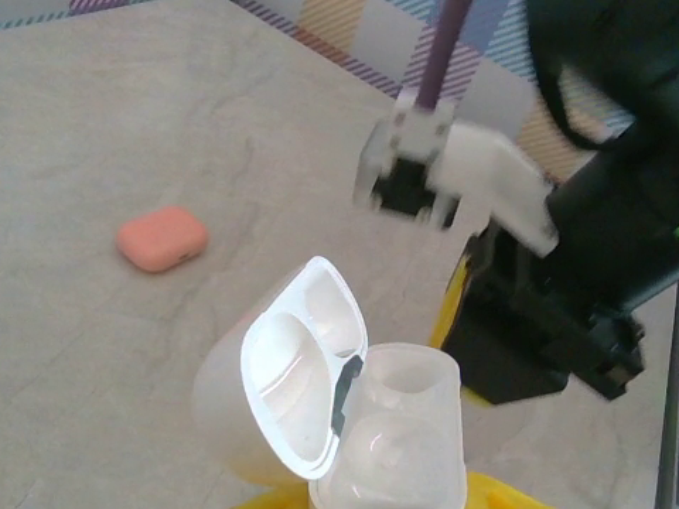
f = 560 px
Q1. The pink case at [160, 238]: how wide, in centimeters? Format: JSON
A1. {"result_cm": 6.1}

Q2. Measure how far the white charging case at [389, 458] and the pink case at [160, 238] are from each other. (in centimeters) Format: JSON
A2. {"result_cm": 35.2}

